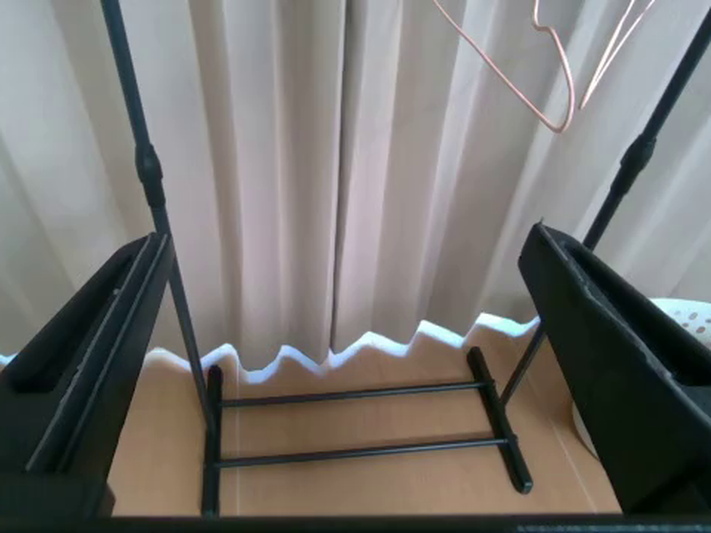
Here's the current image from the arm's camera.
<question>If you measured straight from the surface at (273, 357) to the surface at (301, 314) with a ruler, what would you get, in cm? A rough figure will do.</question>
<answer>19 centimeters</answer>
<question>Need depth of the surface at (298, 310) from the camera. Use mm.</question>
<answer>1305 millimeters</answer>
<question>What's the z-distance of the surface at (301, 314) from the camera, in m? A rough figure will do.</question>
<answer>1.31 meters</answer>
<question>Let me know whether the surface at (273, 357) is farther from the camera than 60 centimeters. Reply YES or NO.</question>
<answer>YES</answer>
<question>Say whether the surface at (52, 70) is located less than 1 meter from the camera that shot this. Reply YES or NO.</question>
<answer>YES</answer>
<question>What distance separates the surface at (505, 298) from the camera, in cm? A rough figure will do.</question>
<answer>151 centimeters</answer>
